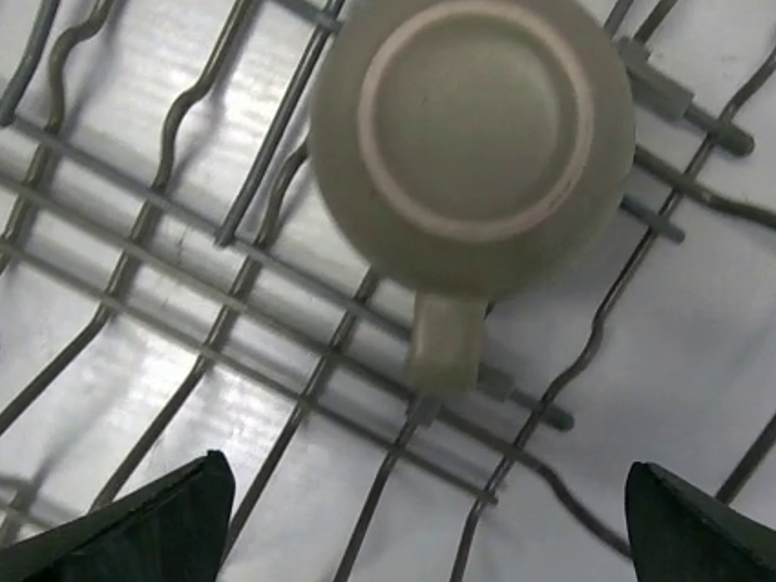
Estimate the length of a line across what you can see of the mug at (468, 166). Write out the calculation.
Actual size ≈ 5.7 cm
Opposite edges: (341, 227), (628, 91)
Size in pixels = √((628 - 341)² + (227 - 91)²) = 318 px
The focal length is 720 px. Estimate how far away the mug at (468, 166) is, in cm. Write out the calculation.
Depth = focal length · actual size / size in pixels = 720 · 5.7 / 318 = 12.9 cm
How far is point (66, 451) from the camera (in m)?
0.20
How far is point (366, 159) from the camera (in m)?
0.12
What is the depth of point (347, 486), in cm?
20.7
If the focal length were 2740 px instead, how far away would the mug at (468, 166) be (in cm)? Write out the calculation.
Depth = focal length · actual size / size in pixels = 2740 · 5.7 / 318 = 49.1 cm
